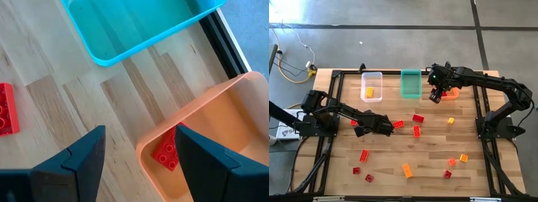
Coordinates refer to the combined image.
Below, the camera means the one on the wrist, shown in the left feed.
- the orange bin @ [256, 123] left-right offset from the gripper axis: Right by 7 inches.
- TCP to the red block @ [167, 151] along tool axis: 4 inches.
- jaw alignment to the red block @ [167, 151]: Right by 2 inches; down by 4 inches.
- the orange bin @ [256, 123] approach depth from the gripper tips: 6 inches.
